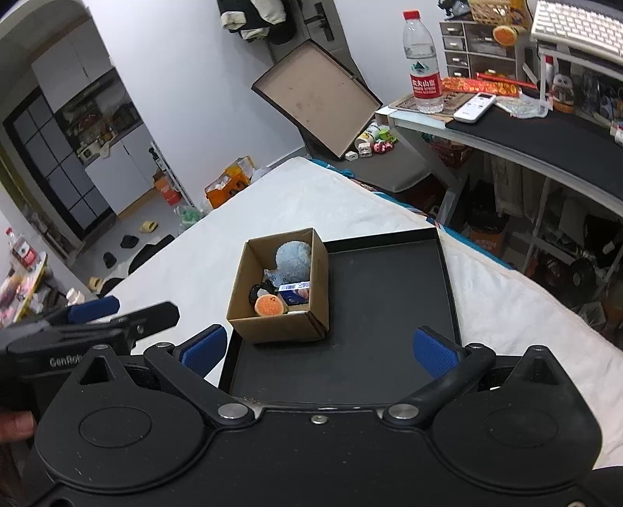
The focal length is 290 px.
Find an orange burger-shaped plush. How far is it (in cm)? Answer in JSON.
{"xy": [269, 305], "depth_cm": 54.0}
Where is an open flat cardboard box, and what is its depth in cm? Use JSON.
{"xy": [315, 98], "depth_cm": 95.6}
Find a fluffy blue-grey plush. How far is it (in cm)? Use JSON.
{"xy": [292, 257], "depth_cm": 54.7}
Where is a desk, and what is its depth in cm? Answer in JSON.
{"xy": [526, 133], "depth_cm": 38.4}
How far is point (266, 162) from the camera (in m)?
1.916
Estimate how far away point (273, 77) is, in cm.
87.6
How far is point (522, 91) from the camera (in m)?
0.473
